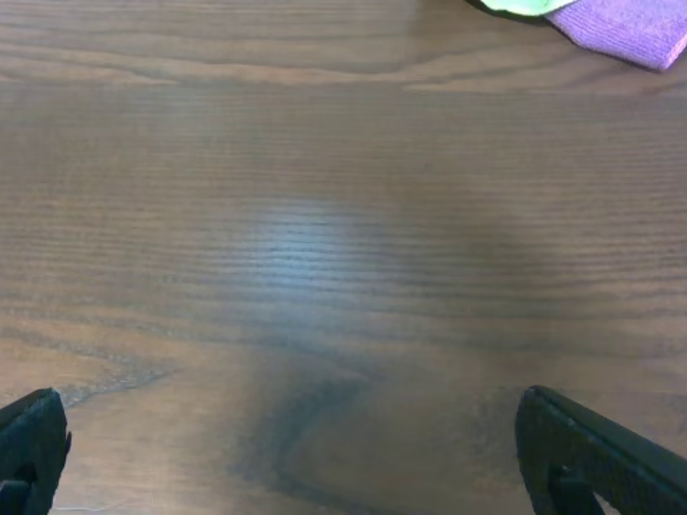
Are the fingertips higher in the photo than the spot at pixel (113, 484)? yes
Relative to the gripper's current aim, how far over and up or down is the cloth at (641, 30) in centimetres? right by 21.3, up by 7.9
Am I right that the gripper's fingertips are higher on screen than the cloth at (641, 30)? no
